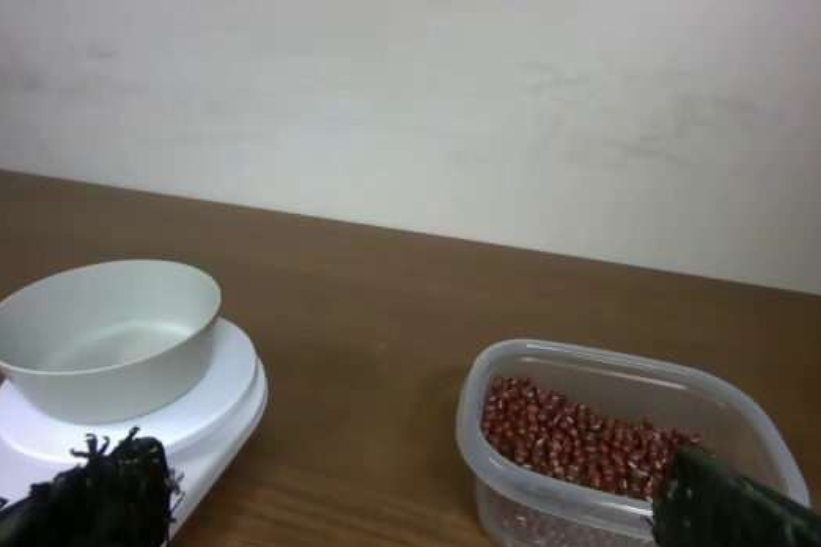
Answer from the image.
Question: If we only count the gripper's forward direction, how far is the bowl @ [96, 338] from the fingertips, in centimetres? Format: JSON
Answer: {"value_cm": 21.5}

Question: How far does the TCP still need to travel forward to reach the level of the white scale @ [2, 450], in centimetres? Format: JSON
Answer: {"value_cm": 13.9}

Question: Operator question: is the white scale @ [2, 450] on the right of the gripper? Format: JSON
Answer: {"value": false}

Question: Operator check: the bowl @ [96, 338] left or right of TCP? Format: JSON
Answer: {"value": "left"}

